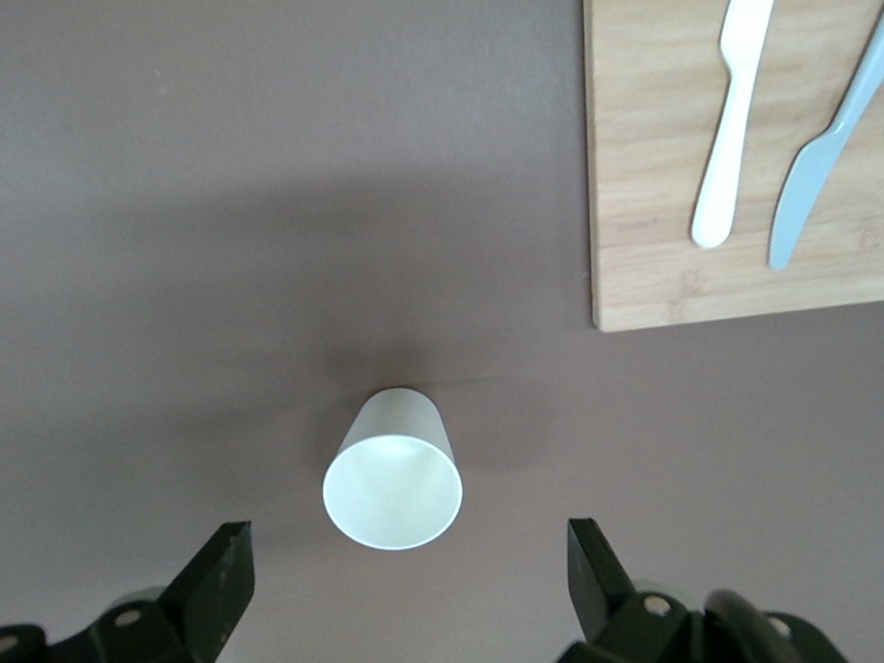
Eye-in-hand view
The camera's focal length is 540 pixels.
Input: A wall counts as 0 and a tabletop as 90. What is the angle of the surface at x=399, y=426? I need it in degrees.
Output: 7°
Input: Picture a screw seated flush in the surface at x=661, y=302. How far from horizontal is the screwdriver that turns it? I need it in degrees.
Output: 89°
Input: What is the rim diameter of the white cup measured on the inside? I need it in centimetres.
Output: 7 cm
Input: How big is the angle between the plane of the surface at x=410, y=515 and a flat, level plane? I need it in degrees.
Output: 72°
